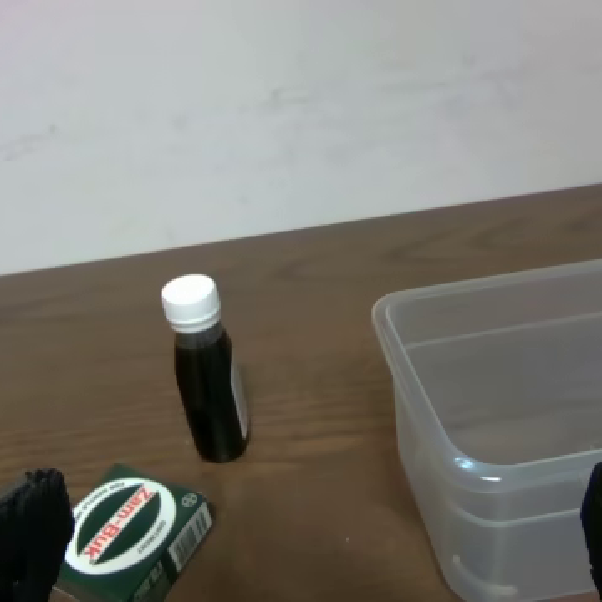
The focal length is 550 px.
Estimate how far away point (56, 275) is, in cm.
58.5
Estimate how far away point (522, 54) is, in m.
0.569
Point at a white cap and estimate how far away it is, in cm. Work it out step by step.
Pixel: (188, 293)
Edge pixels: (163, 310), (217, 297)
Span in the image = √((217 - 163)² + (310 - 297)²) = 56 px
Physical span ≈ 3.0 cm
Distance from the camera = focal length · physical span / span in the image = 550 · 3.0 / 56 = 29.5 cm
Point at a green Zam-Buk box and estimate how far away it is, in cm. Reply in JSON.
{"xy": [144, 520], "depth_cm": 27.9}
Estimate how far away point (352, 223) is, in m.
0.632
